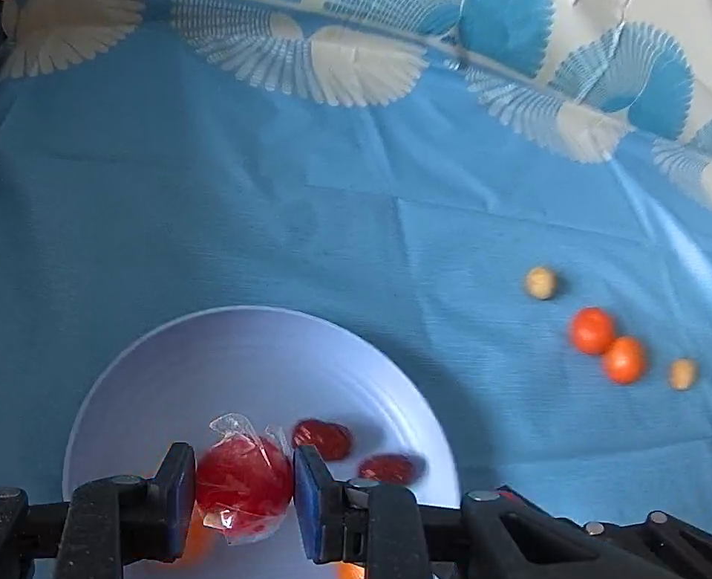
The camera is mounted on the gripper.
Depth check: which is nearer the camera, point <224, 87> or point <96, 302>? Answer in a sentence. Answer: Point <96, 302> is the nearer one.
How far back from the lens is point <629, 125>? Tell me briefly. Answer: Estimated at 0.674 m.
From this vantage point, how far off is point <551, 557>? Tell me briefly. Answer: About 0.081 m.
